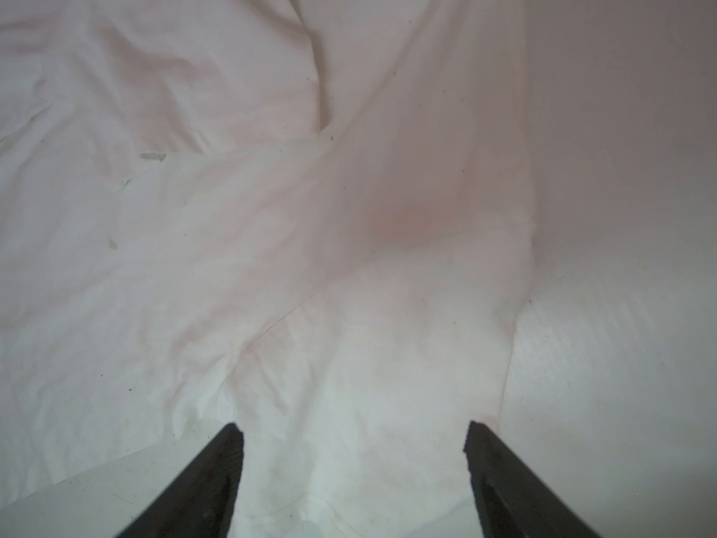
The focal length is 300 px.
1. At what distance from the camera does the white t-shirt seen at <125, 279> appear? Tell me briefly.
The camera sees the white t-shirt seen at <125, 279> at a depth of 21.8 centimeters.
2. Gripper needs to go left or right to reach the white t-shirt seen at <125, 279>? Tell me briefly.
For alignment with the white t-shirt seen at <125, 279>, the direction of travel is left.
